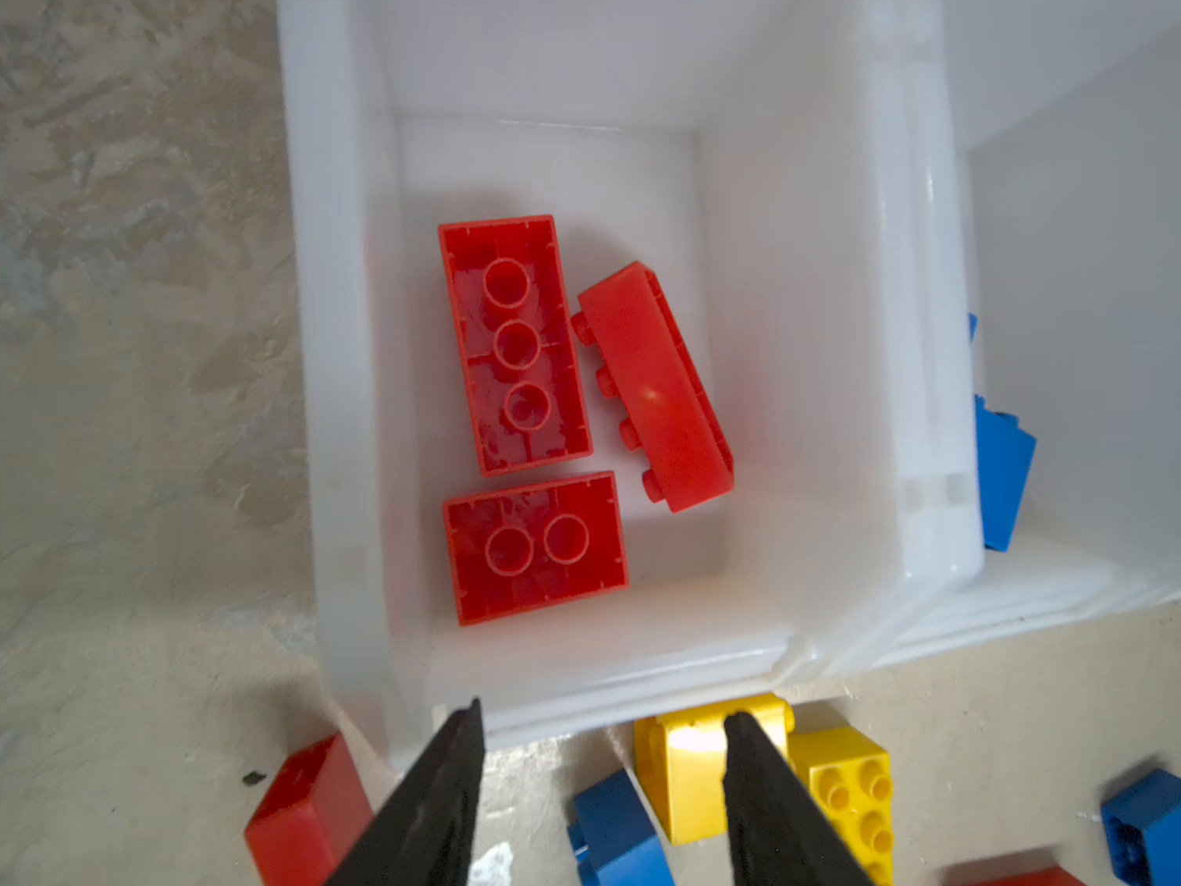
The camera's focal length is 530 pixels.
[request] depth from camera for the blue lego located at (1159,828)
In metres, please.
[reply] 0.214
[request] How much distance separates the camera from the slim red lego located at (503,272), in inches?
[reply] 5.7
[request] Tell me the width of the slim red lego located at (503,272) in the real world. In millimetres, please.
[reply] 31
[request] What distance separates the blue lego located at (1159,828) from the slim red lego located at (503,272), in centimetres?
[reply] 32.4
